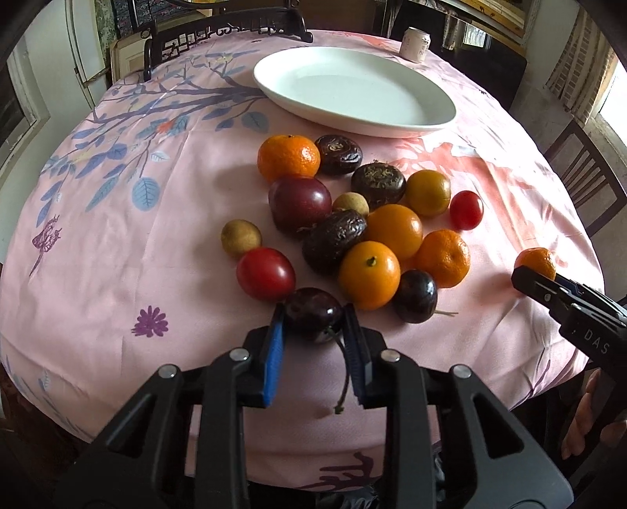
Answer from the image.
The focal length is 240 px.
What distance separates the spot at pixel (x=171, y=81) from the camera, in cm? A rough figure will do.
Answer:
29 cm from the camera.
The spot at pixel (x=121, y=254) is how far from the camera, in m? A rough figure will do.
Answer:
Maybe 0.14 m.
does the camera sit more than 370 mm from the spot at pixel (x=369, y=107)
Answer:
no
